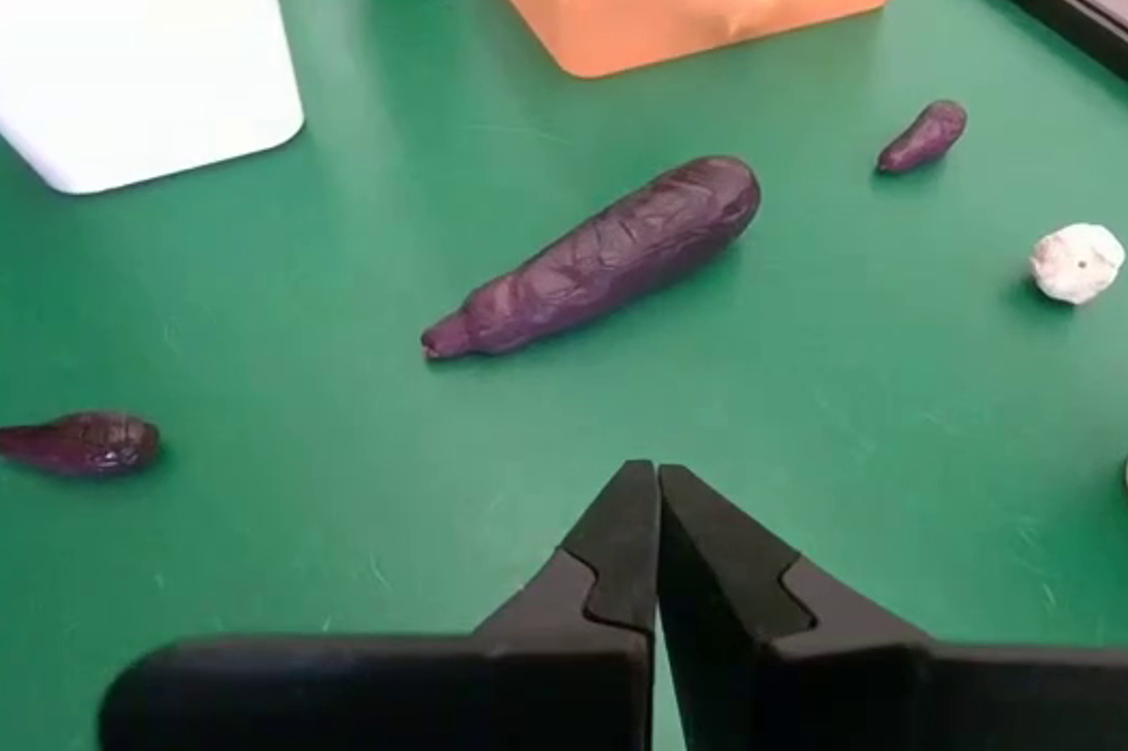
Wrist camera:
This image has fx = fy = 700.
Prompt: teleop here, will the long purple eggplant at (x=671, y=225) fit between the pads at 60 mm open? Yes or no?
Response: yes

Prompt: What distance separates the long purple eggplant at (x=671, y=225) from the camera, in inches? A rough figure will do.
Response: about 11 in

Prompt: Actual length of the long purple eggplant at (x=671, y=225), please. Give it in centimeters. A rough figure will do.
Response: about 15 cm

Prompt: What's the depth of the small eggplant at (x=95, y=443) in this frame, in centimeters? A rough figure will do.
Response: about 24 cm

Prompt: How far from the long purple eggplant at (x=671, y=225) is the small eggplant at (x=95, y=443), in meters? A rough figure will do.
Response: about 0.23 m

